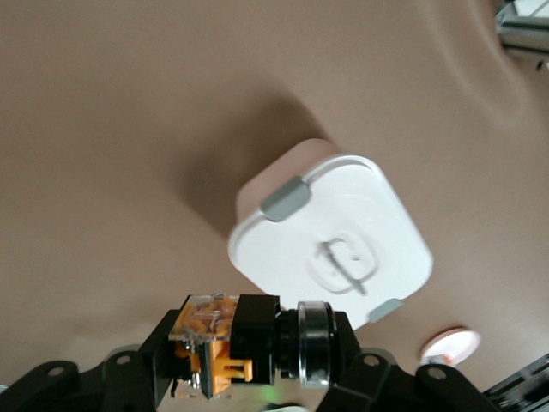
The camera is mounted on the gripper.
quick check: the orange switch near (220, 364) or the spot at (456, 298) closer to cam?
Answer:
orange switch near (220, 364)
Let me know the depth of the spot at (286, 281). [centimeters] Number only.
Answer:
50.5
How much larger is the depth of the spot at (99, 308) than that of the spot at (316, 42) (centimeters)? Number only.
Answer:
17.2
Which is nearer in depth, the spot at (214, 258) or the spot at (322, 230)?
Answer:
spot at (322, 230)
